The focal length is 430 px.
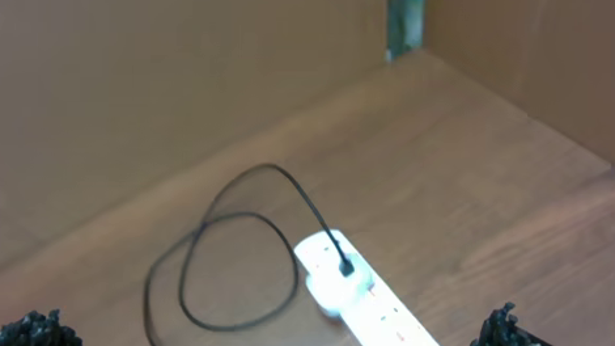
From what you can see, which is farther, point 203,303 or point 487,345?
point 203,303

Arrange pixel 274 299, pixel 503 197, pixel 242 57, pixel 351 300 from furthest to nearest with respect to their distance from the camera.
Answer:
1. pixel 242 57
2. pixel 503 197
3. pixel 274 299
4. pixel 351 300

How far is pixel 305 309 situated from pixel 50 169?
0.41 metres

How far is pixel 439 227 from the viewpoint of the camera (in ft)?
1.82

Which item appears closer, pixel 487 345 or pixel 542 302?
pixel 487 345

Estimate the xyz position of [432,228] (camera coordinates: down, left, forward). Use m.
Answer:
(0.071, -0.158, 0.555)

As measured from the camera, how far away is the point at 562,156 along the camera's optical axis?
23.50 inches

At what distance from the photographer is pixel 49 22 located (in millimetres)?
470

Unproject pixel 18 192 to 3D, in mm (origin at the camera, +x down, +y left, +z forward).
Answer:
(27, 410, 568)

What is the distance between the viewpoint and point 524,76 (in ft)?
2.09

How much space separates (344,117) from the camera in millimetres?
717

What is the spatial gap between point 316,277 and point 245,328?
11.3cm

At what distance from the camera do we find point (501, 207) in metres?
0.56

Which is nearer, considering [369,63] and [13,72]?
[13,72]

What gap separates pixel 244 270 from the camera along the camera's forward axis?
21.88 inches

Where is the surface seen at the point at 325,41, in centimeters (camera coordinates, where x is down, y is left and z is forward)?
(-21.2, -2.7, 69.3)

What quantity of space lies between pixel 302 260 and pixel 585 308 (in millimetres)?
306

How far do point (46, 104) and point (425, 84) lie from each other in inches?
22.74

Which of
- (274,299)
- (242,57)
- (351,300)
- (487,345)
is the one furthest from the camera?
(242,57)

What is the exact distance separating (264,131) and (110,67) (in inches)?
10.67

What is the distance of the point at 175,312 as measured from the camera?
530mm

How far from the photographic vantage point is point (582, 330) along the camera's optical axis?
45.1 centimetres

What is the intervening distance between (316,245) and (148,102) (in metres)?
0.31
